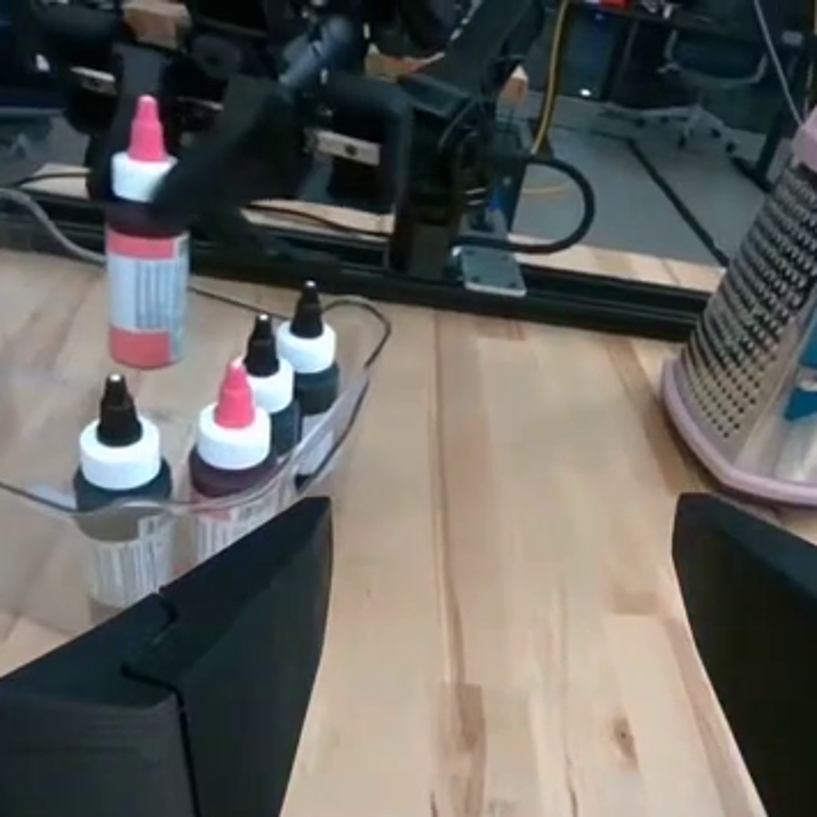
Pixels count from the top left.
- The red-capped squeeze bottle located at column 143, row 245, relative to the gripper: left side or right side? Answer in a sentence.
- The side of the gripper that the red-capped squeeze bottle located at column 143, row 245 is on is the left.
- Would moving the gripper 45cm in its pointing direction leave it still before the red-capped squeeze bottle located at column 143, row 245?
- no
